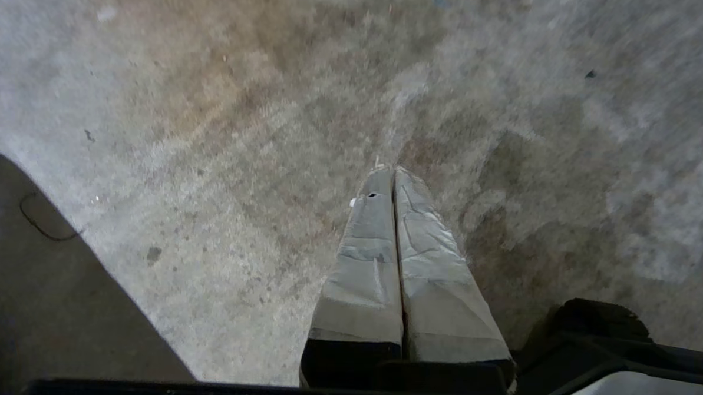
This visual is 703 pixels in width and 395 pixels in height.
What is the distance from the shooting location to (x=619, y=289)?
553 mm

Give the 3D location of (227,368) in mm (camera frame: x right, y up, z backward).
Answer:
(-185, -255, -563)

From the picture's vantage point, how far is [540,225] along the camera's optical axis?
0.547 m

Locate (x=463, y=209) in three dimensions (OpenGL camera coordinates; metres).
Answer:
(0.161, -0.018, -0.546)

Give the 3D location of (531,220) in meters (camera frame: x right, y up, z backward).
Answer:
(0.260, -0.034, -0.547)

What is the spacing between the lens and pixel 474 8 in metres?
0.528

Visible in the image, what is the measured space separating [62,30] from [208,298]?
0.429 meters

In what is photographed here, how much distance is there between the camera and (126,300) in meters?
0.556

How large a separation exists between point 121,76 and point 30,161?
0.180 m

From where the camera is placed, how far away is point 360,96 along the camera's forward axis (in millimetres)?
536

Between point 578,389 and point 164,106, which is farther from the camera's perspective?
point 164,106

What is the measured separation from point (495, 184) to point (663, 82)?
27.8 centimetres

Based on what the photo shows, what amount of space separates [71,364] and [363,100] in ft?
1.904

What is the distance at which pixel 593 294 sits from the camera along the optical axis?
1.816 ft

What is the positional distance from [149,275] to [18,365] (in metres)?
0.240

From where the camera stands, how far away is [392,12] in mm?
528

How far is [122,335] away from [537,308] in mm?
613

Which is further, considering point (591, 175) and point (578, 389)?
point (591, 175)

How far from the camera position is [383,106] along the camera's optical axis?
0.537 metres

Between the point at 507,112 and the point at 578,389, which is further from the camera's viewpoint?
the point at 507,112

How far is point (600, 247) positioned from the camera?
54.9 centimetres
